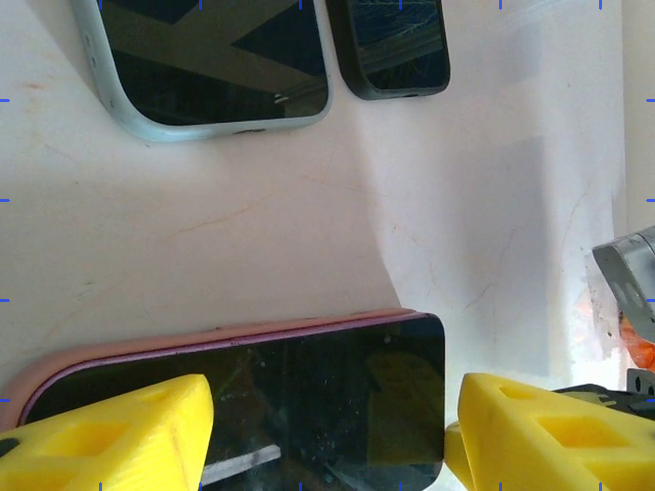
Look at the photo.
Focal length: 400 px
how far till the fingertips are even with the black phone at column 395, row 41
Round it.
Looks like 0.12 m.

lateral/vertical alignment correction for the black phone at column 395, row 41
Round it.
Shift it 0.03 m right and 0.08 m up.

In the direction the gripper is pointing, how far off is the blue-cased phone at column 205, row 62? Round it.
The blue-cased phone at column 205, row 62: 0.05 m.

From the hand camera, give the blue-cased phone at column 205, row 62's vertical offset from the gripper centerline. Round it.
Shift 0.07 m up to line up.

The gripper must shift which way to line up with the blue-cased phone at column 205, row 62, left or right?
Left, I think.

